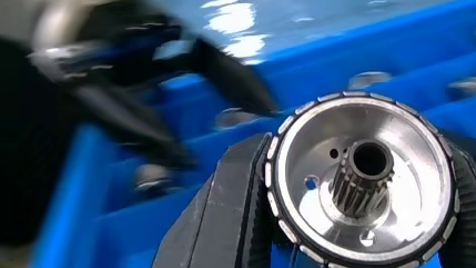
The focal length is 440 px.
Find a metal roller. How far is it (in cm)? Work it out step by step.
Location: (358, 174)
Edges: (270, 207), (452, 177)
Size in the image = sqrt((452 - 270)^2 + (207 - 177)^2) = 184 px
Actual size: about 3.2 cm
Distance = focal length * actual size / size in the image = 440 * 3.2 / 184 = 7.7 cm
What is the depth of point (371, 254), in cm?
7.2
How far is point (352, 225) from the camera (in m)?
0.077
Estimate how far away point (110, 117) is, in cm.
21.2
